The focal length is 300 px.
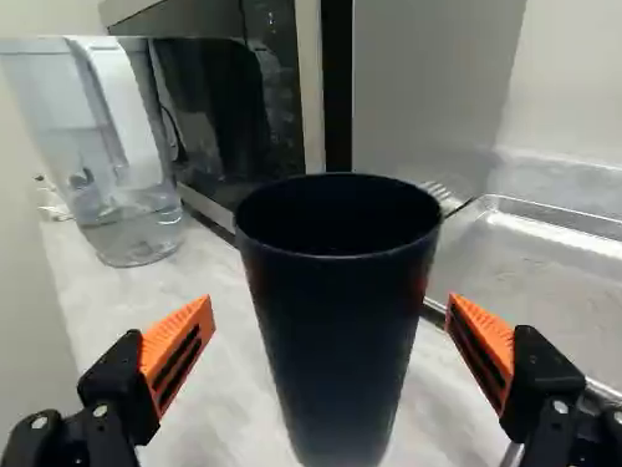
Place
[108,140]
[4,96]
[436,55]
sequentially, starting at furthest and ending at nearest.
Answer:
1. [4,96]
2. [108,140]
3. [436,55]

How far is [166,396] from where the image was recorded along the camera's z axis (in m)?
0.134

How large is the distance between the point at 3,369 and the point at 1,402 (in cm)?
8.7

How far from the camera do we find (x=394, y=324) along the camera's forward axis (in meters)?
0.111

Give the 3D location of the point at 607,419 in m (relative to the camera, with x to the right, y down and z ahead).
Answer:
(0.104, 0.065, 0.095)

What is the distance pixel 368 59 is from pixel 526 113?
387 millimetres

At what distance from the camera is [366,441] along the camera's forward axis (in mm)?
152

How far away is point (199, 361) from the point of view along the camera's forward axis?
0.263m

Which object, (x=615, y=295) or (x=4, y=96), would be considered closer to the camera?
(x=615, y=295)

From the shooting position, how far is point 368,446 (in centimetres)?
15.7

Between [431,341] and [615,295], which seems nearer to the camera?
[431,341]

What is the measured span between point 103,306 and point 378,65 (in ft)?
1.196

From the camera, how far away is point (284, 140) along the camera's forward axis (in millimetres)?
248

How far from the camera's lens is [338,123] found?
217 mm

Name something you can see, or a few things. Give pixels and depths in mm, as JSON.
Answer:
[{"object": "shallow metal tray", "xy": [540, 287], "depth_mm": 315}]

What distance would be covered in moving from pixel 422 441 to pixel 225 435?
0.438 ft

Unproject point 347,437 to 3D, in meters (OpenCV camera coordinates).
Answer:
(0.018, 0.102, 0.146)

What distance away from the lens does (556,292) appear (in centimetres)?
30.6
